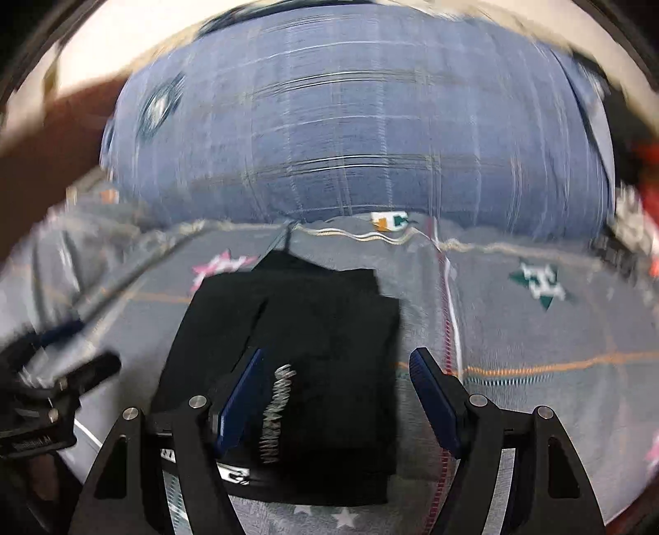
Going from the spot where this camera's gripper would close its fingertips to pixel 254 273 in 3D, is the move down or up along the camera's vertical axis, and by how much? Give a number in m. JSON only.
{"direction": "up", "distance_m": 0.045}

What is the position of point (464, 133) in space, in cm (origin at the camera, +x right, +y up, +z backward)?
(20.8, 24.3, -31.9)

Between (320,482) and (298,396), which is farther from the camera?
(298,396)

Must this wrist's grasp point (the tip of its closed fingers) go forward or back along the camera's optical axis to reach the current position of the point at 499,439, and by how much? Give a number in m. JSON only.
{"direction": "back", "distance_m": 0.077}

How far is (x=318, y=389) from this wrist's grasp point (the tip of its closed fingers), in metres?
0.034

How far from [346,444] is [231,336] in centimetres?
10.4

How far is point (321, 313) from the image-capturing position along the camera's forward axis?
0.177 metres

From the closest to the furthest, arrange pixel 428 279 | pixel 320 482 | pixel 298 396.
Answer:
1. pixel 320 482
2. pixel 298 396
3. pixel 428 279

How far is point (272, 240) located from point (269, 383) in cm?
25.1

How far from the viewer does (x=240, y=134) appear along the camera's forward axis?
36.6 cm

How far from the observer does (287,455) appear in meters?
0.112

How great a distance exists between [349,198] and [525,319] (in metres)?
0.317

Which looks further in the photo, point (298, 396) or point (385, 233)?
point (385, 233)

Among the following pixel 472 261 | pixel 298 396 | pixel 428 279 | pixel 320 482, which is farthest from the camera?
pixel 472 261

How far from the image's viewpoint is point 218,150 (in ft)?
1.248

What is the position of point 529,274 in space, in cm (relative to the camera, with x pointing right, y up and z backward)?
(25.1, 1.1, -25.9)

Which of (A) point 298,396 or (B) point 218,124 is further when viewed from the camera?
(B) point 218,124

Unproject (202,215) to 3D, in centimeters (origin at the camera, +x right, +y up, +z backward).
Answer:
(-26.9, 13.7, -44.8)

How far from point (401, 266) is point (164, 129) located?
1.761 feet

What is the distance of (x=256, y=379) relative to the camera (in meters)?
0.098

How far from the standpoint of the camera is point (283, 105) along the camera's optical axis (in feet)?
1.117

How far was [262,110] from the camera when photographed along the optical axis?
0.347 metres

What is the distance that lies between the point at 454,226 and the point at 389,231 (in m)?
0.120

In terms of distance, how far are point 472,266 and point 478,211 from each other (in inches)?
6.40

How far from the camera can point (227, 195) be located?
42.0 centimetres

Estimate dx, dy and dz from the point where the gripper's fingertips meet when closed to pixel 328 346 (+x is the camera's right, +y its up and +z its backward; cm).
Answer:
(-0.6, -0.5, -3.5)

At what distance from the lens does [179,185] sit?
41.4cm
